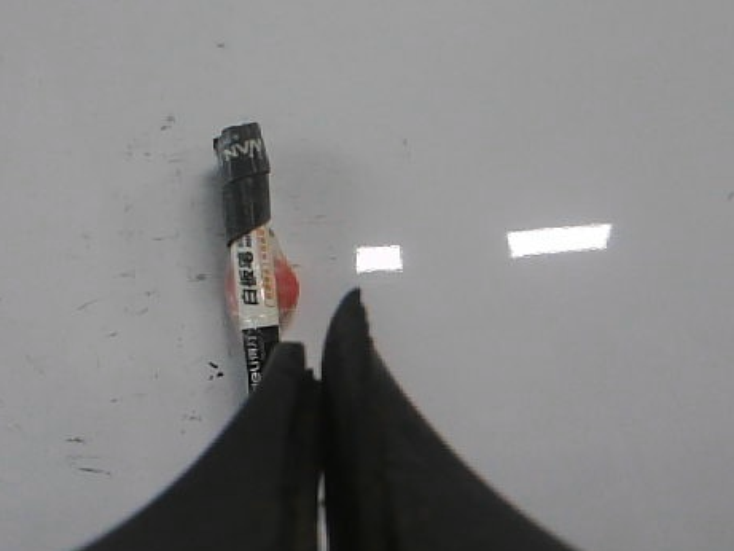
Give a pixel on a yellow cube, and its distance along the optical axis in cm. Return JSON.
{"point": null, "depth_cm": null}

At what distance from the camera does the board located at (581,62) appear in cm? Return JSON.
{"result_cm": 34.4}

